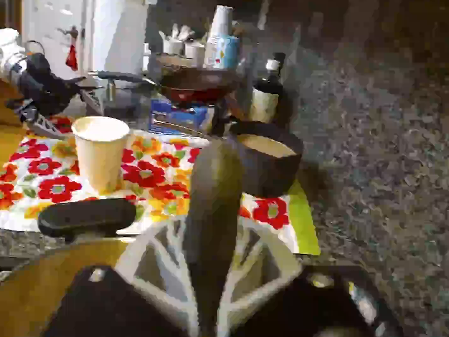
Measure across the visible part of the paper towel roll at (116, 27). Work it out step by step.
True span ~ 15.1 cm
Edge pixels: (93, 26), (144, 30)
Apparent span = sqrt((144 - 93)**2 + (30 - 26)**2) = 51 px
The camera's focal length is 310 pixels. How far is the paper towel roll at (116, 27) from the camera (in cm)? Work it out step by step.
Distance = focal length * true span / apparent span = 310 * 15.1 / 51 = 91.8 cm
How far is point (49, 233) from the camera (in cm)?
24.0
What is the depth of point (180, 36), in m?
1.469
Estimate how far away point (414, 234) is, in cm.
39.7
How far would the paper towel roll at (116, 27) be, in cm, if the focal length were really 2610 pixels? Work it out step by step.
Distance = focal length * true span / apparent span = 2610 * 15.1 / 51 = 772.8 cm
